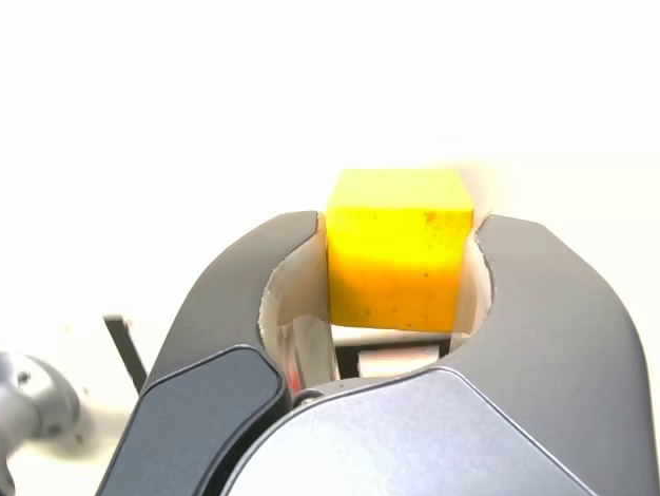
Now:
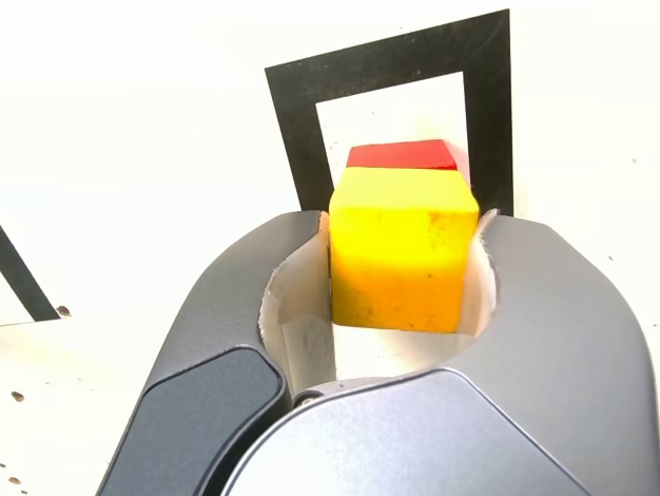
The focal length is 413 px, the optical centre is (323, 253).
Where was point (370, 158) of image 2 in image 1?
hidden
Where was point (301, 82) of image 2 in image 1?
[351, 349]
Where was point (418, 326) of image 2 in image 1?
moved
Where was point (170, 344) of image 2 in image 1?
on the gripper
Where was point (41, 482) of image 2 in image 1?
out of view
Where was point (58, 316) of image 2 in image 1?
hidden
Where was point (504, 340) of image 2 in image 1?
on the gripper
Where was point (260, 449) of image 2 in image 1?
on the gripper
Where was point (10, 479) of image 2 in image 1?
out of view
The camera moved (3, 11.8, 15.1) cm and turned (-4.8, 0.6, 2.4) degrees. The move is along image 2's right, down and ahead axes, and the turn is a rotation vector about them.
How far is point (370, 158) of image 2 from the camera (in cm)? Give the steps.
Match in image 1: hidden, so can't triangulate
Depth by eye ≈ 16.0 cm
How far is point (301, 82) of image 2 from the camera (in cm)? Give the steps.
Match in image 1: (351, 349)
Lens distortion: small
With the camera's turn undone = (351, 349) rotated by (4.8, -0.6, -2.4) degrees = (349, 312)
Shift in y = 312 − 82 = 230 px
Pixels from centre = 312 − 253 = 59 px
Depth = (focal length × move down − pixels from centre × move ahead) ÷ shift = (413 × 11.8 − 59 × 15.1) ÷ 230 = (4873.4 − 890.9) ÷ 230 = 3982.5 ÷ 230 = 17.3 cm
